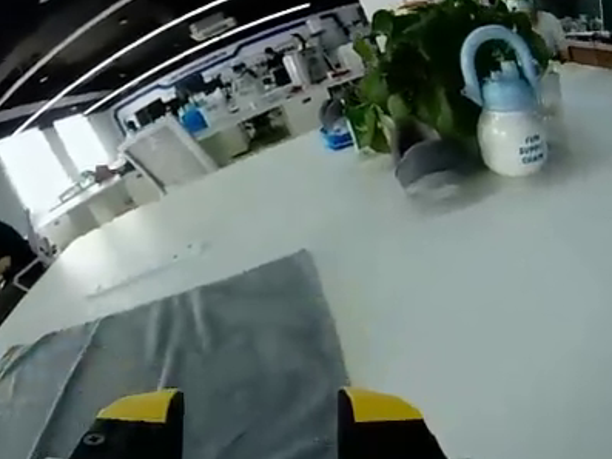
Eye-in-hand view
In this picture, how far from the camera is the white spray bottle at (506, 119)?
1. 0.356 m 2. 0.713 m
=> 1.
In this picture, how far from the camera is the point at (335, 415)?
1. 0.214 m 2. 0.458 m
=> 1.
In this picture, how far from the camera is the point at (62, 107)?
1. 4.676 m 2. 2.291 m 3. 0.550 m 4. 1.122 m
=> 1.
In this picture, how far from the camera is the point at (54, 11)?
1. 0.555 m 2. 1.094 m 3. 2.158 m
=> 3.
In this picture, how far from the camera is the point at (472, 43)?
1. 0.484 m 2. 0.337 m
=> 2.
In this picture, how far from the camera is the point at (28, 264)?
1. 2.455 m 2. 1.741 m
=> 2.
